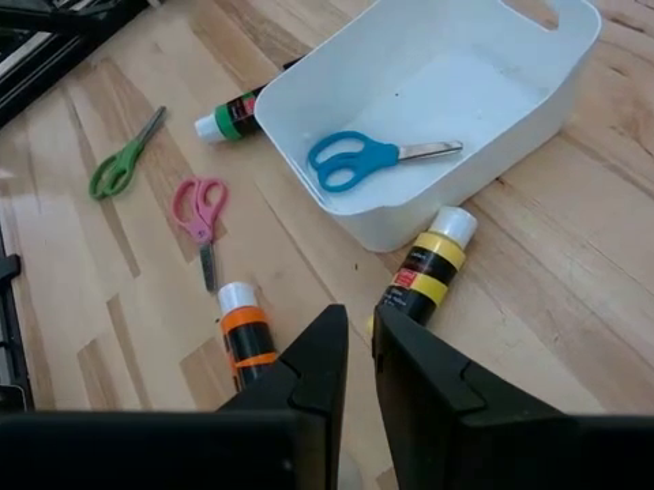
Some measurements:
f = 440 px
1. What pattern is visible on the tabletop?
The tabletop has a wood-grain pattern of lighter and darker strips.
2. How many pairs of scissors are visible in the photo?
Three pairs.
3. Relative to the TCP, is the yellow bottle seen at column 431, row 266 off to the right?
Yep.
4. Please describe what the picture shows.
The picture shows a black gripper above a wooden surface holding scissors, colourful bottles with white caps, and a white bin with a blue-handled pair of scissors inside it.
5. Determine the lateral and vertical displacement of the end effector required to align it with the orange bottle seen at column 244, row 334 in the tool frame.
6.3 centimeters left and 10.8 centimeters down.
